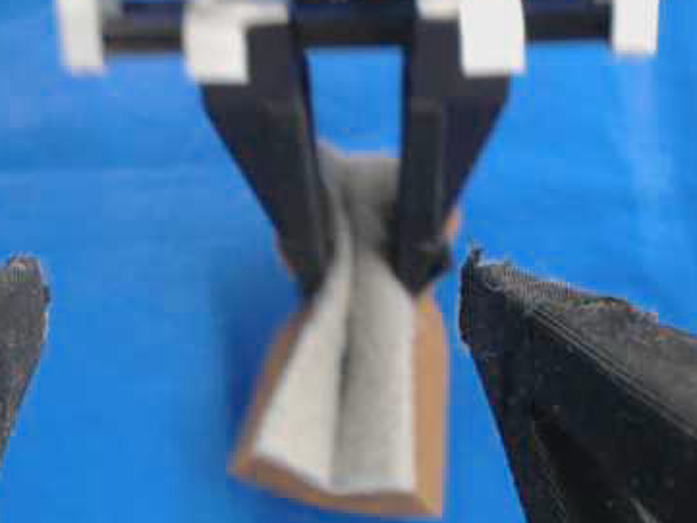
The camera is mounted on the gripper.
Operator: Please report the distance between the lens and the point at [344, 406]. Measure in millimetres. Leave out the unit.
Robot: 312
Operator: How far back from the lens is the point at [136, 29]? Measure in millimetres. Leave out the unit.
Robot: 289
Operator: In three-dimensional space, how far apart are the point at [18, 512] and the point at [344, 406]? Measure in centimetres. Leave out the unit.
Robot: 11
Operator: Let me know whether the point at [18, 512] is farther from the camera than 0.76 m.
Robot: No.
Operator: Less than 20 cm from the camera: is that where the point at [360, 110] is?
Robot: No.
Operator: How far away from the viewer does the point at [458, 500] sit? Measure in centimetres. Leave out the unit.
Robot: 35
